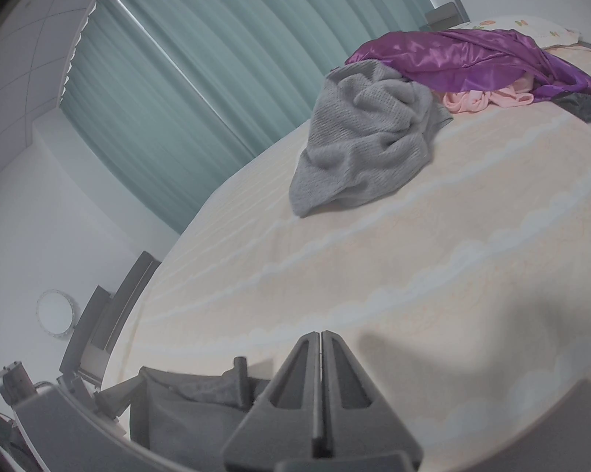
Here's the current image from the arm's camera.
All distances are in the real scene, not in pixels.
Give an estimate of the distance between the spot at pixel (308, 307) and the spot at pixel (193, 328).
7.9 inches.
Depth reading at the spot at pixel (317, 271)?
6.4 inches.
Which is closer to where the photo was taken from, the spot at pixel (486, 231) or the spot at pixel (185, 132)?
The spot at pixel (486, 231).
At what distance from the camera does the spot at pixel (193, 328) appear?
9.6 inches.
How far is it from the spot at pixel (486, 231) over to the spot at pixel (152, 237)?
108.2 inches.
